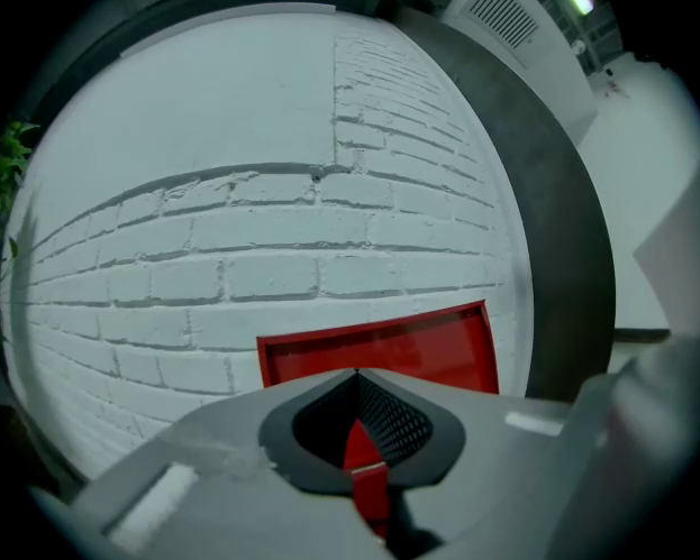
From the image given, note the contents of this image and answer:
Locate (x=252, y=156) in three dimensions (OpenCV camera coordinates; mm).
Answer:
(-141, -180, 193)

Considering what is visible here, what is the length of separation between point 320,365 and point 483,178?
52.6 centimetres

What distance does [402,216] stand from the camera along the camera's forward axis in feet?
0.80

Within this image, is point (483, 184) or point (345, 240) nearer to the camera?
point (345, 240)

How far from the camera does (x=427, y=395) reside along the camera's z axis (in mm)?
67

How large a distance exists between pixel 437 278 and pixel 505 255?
230mm

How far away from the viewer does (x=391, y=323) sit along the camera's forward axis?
0.732 ft

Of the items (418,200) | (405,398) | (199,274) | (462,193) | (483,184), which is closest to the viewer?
(405,398)

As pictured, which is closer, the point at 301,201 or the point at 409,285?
the point at 301,201

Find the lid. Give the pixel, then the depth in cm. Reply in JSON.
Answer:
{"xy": [379, 349], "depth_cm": 21.5}

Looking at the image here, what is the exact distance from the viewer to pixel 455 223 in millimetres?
273

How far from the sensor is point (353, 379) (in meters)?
0.10

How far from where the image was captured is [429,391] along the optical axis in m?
0.07

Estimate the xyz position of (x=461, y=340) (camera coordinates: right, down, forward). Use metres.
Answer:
(0.188, 0.103, 0.248)

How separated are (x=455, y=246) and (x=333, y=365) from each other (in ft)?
0.90

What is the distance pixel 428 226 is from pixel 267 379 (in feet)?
1.04

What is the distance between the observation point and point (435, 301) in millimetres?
246

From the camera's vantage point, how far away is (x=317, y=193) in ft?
0.70
